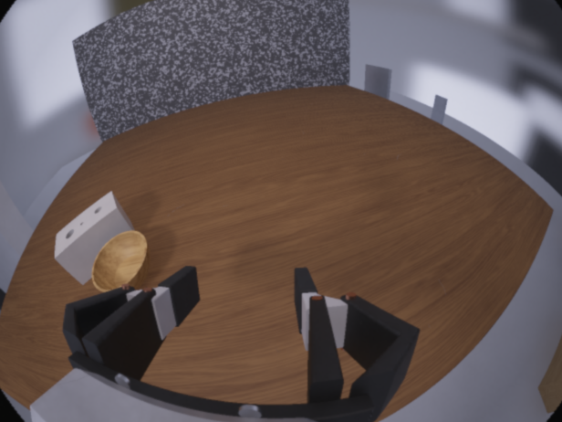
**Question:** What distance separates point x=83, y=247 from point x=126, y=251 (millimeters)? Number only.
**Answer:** 60

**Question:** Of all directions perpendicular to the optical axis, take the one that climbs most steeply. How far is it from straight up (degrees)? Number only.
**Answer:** 43

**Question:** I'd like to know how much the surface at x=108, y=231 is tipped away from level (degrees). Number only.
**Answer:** 90

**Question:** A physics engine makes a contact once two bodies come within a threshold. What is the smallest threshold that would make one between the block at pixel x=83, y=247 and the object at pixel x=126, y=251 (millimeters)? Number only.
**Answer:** 10

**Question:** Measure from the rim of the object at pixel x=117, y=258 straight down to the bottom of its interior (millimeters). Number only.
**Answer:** 26

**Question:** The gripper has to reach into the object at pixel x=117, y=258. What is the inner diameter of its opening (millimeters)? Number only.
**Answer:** 75

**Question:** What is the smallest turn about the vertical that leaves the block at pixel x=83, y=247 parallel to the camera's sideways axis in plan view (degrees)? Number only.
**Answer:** 48

